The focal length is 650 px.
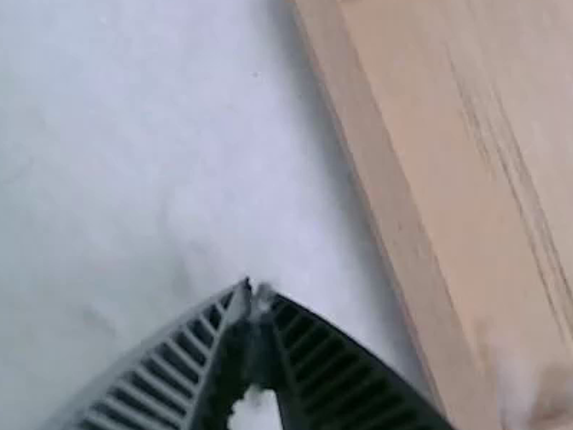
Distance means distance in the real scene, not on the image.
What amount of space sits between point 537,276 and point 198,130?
7.7 cm

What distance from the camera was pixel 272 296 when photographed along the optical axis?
5.09 inches

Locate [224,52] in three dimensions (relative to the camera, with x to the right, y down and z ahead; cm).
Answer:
(-1.3, -3.5, 13.8)

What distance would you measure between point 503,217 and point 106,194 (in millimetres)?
84

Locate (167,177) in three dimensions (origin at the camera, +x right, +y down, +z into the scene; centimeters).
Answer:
(-2.5, -0.8, 13.8)

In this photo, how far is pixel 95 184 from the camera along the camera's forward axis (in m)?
0.138

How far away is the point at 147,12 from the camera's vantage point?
0.454 feet

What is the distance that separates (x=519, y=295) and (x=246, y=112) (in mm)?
69

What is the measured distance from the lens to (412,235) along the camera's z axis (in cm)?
13.5

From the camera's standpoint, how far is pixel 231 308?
0.123 meters

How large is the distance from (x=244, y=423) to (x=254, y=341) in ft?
0.079

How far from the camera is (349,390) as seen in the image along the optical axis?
10.5 cm

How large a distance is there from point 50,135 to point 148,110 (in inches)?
0.85

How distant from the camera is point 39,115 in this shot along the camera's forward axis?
13.8 centimetres

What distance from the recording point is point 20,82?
13.8 cm

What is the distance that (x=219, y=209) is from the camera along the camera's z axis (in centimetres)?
13.8

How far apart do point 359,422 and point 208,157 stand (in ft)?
0.211

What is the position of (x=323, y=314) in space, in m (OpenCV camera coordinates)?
(0.008, 0.021, 0.139)
